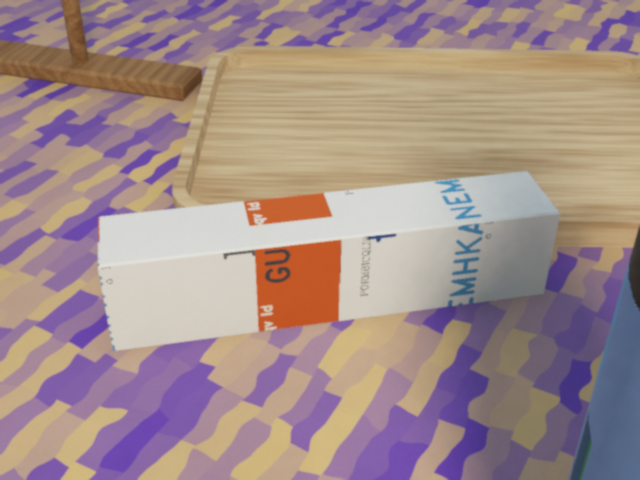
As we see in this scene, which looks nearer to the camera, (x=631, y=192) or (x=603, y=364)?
(x=603, y=364)

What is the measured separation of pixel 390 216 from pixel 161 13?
1.238 ft

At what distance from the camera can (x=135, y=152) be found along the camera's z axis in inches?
19.43

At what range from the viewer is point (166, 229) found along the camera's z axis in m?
0.353

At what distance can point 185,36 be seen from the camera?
629mm

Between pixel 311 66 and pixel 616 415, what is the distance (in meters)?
0.445

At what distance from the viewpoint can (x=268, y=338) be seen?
0.368 m

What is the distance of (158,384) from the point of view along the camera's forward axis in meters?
0.346

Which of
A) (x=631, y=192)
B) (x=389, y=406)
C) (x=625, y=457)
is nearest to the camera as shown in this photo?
(x=625, y=457)

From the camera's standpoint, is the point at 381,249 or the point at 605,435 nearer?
the point at 605,435

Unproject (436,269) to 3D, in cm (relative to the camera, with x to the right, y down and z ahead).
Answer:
(5.0, 1.3, 37.0)

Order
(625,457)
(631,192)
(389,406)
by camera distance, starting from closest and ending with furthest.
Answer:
(625,457), (389,406), (631,192)

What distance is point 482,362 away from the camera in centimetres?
35.7

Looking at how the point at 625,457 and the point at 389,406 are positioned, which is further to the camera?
the point at 389,406

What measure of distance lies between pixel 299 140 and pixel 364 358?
180 mm

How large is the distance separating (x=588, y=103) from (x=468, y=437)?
0.292 metres

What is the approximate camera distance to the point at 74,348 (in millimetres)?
362

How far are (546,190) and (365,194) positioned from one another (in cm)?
13.1

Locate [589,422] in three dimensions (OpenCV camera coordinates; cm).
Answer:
(5.8, 3.9, 18.5)

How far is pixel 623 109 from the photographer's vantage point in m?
0.534

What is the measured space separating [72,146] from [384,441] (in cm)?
27.6

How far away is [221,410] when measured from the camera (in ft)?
1.098

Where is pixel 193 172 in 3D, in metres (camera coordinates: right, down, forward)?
(-0.068, -0.036, 0.462)
